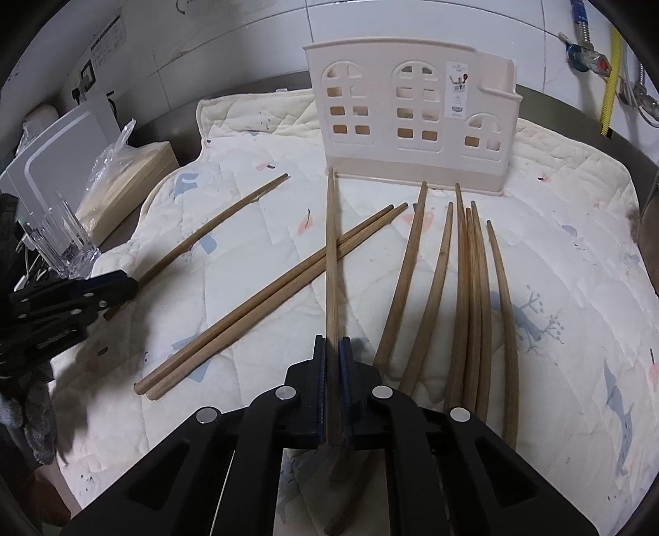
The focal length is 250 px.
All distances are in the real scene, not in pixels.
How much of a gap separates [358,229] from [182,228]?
0.18 metres

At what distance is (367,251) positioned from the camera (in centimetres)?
17.6

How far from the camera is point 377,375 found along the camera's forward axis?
9.1cm

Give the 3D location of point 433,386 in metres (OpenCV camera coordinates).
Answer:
(0.052, 0.052, 0.110)

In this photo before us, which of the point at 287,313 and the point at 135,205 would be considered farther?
the point at 135,205

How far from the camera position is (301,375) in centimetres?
9.0

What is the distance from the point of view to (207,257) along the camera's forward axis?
7.78 inches

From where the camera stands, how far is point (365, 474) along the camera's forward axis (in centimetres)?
8.7

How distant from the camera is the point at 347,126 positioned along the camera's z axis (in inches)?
8.01

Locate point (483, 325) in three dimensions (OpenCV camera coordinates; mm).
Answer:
(87, 25, 121)

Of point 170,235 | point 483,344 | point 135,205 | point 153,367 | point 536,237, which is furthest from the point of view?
point 135,205

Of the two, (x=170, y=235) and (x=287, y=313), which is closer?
(x=287, y=313)

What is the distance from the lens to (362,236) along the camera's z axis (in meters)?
0.18

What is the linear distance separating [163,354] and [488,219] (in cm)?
27.1

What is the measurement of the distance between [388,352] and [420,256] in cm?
7.4

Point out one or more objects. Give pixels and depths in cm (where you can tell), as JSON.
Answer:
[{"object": "quilted cream mat", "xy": [556, 255]}, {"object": "beige slotted utensil holder", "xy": [412, 119], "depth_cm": 17.6}]

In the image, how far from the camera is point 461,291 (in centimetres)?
13.8

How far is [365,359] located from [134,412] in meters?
0.16
